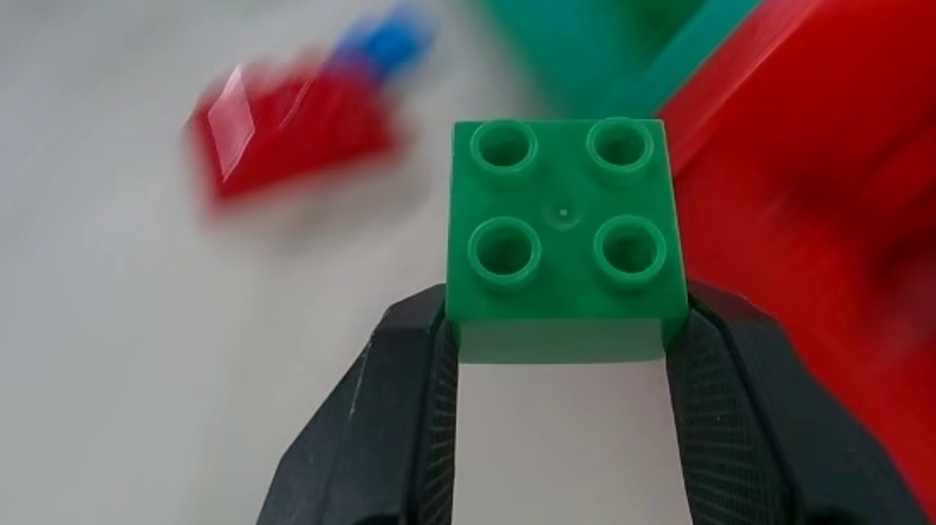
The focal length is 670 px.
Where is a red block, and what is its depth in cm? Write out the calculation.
Location: (270, 128)
Edge pixels: (196, 144), (377, 93)
Span in the image = sqrt((377 - 196)^2 + (144 - 93)^2) = 188 px
Real span ≈ 5.6 cm
Depth = focal length * real span / span in the image = 670 * 5.6 / 188 = 20.0 cm
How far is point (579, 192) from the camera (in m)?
0.092
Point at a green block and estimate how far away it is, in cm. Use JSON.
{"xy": [564, 250], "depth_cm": 8.8}
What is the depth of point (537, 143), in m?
0.095
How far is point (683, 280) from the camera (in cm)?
8.6
